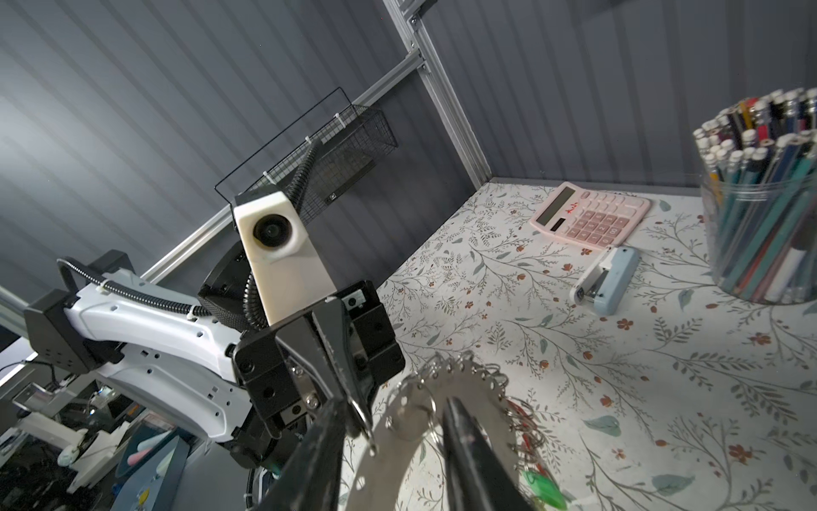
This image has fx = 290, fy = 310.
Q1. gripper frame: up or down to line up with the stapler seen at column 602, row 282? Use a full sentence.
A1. For pointing at the stapler seen at column 602, row 282, the required vertical shift in the tool frame is down.

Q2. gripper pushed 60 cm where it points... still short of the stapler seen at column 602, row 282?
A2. No.

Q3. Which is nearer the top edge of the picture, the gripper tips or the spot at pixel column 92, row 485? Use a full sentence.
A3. The gripper tips are nearer the top of the picture than the spot at pixel column 92, row 485.

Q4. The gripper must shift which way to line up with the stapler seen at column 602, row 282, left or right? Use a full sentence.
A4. With the gripper as reference, the stapler seen at column 602, row 282 sits to the right.

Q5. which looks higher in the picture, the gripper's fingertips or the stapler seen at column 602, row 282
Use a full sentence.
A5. In the picture, the stapler seen at column 602, row 282 appears higher than the gripper's fingertips.

